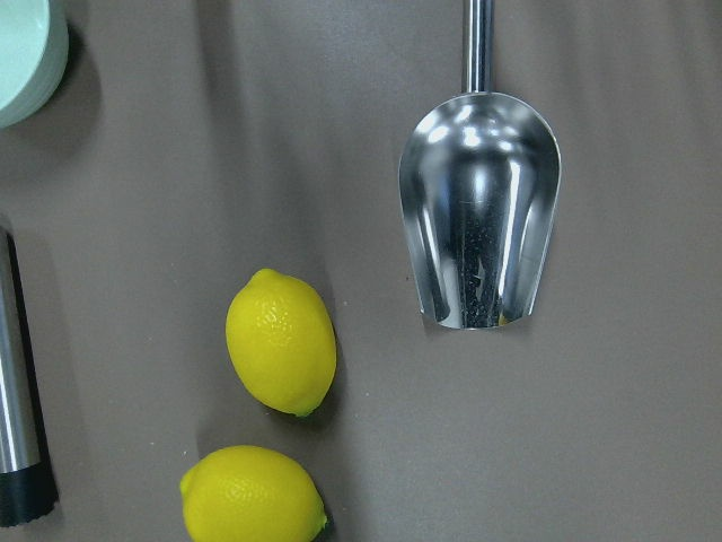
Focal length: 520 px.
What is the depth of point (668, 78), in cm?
34.3
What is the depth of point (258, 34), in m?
0.367
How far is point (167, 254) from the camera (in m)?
0.369
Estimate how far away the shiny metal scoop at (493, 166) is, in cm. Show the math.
True span ≈ 9.6 cm
Opposite edges: (401, 155), (559, 175)
Span in the image = √((559 - 401)² + (175 - 155)²) = 159 px
Depth = focal length · true span / span in the image = 520 · 9.6 / 159 = 31.4 cm
